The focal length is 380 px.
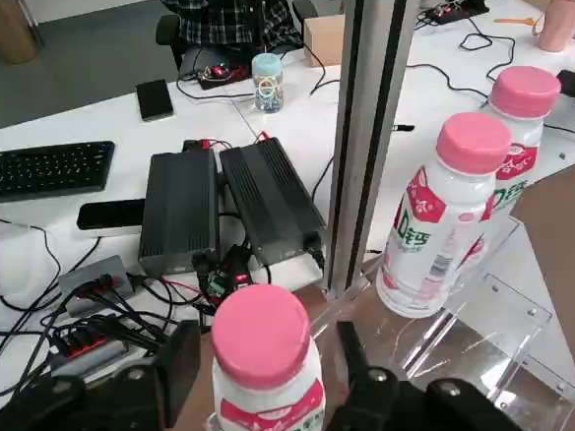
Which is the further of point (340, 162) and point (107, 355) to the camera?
point (107, 355)

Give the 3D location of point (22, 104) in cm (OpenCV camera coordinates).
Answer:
(-156.5, -65.4, 223.5)

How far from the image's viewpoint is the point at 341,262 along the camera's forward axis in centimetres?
51.6

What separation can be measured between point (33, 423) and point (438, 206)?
0.233m

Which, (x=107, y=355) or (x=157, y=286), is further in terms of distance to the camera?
(x=157, y=286)

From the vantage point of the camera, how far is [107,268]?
22.97 inches

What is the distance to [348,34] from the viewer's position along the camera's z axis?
0.297 m

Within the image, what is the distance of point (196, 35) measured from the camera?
1.603 meters

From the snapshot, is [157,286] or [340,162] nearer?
[340,162]

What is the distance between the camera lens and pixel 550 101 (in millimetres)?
254

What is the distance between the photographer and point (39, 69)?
2483 millimetres

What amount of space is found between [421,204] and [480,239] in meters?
0.109

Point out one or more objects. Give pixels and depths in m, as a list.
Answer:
- white desk (61, 139): 0.877 m
- pink cap (268, 376): 0.141 m
- plaid shirt (227, 6): 1.534 m
- black keyboard (45, 169): 0.786 m

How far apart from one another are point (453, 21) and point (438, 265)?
1225mm

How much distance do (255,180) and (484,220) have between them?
0.468 m

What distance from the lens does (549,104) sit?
0.836 feet

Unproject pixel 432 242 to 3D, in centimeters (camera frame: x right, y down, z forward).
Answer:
(10.4, 1.9, 27.2)

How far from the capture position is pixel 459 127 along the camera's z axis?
22.9cm
